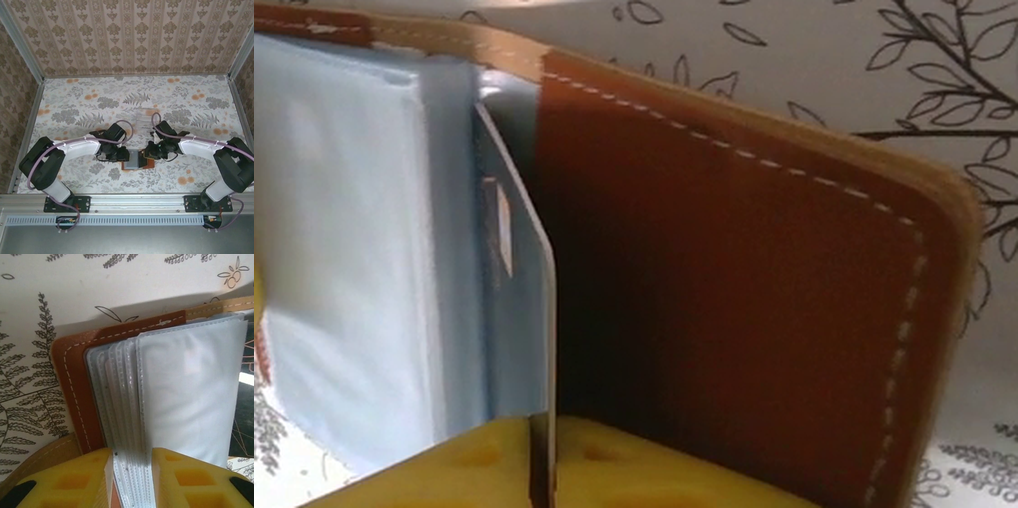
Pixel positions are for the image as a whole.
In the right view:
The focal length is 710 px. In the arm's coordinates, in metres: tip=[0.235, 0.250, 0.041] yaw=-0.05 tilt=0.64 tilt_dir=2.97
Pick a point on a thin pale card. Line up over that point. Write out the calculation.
Thin pale card: at (520, 291)
Spot straight below the gripper: (598, 393)
Offset right in the image ≈ -0.011 m
Offset up in the image ≈ 0.015 m
Image right, in the arm's axes = (cos(yaw), sin(yaw)) = (cos(-0.05), sin(-0.05)) = (0.999, -0.050)
Image up, in the arm's axes = (-sin(yaw), cos(yaw)) = (0.050, 0.999)
Move = offset right * image right + offset up * image up = -0.011 * (0.999, -0.050) + 0.015 * (0.050, 0.999) = (-0.010, 0.016) m
Target = tip + move = (0.235, 0.250) + (-0.010, 0.016) = (0.225, 0.266) m
Length of the move = sqrt((-0.010)^2 + 0.016^2) = 0.019 m
Already lined up (within 0.02 m)? 0.019 < 0.02, so yes
